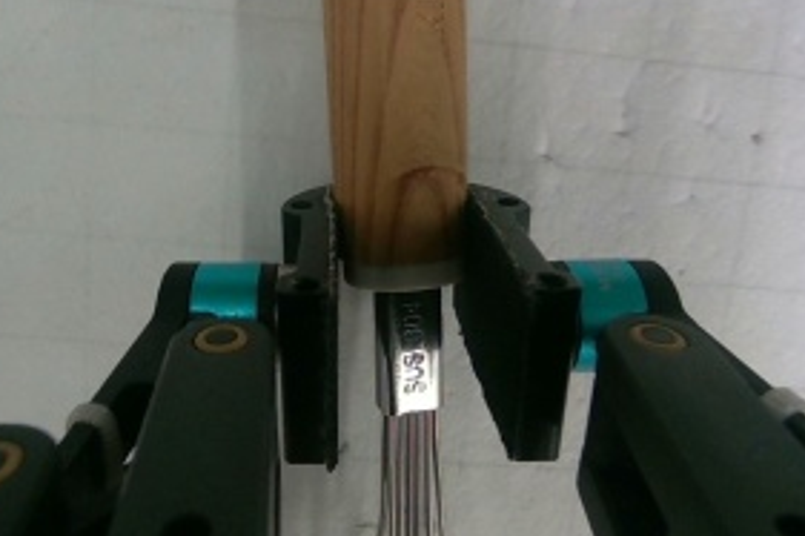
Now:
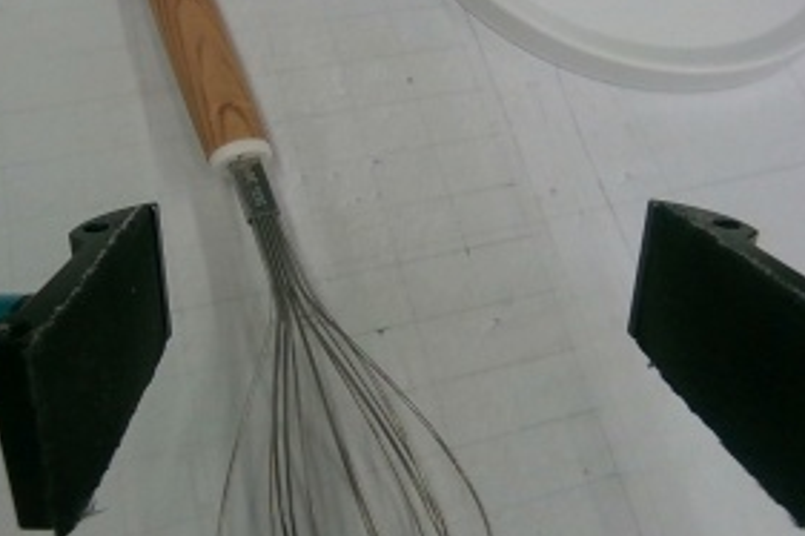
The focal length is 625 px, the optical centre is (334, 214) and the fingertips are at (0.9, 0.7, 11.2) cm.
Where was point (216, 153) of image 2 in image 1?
[367, 273]
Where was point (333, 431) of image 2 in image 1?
out of view
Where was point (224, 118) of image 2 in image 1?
[405, 201]
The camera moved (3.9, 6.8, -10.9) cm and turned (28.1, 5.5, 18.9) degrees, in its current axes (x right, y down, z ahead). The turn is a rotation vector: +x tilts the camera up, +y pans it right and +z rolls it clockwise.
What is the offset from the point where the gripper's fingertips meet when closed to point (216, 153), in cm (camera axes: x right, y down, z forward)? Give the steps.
In image 1: (367, 273)
Lens distortion: small
With the camera's turn undone = (367, 273) rotated by (-28.1, -5.5, -18.9) degrees = (385, 613)
Parallax in y = 613 - 153 = 460 px
Pixels from centre = 613 - 214 = 399 px
Depth = (focal length · move down - pixels from centre · move ahead) / parallax = (625 · 6.8 - 399 · (-10.9)) / 460 = (4250 - (-4349.1)) / 460 = 8599.1 / 460 = 18.7 cm
Right of the camera = (x - centre x) · depth / focal length = (216 - 334) · 18.7 / 625 = -3.5 cm
Down from the camera = (y - centre y) · depth / focal length = (153 - 214) · 18.7 / 625 = -1.8 cm
Offset = (right, down, depth) - fingertips = (-3.5, -1.8, 18.7) - (0.9, 0.7, 11.2) = (-4.4, -2.5, 7.5) cm
Would the fingertips close on that exact spot? no
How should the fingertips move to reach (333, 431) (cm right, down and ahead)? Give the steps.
In image 1: out of view, so can't triangulate
Estimated depth ≈ 17.8 cm
Right of the camera = (x - centre x) · depth / focal length = (333 - 334) · 17.8 / 625 = 0.0 cm
Down from the camera = (y - centre y) · depth / focal length = (431 - 214) · 17.8 / 625 = 6.2 cm
Offset = (right, down, depth) - fingertips = (0.0, 6.2, 17.8) - (0.9, 0.7, 11.2) = (-0.9, 5.5, 6.6) cm
Would the fingertips close on that exact spot? no
